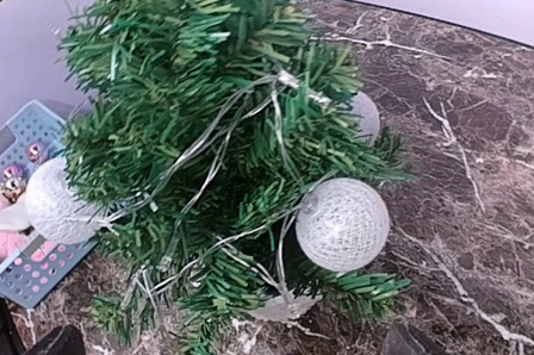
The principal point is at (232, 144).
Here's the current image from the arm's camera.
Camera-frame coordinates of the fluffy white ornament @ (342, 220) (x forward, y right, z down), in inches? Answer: 7.4, 2.1, 1.4
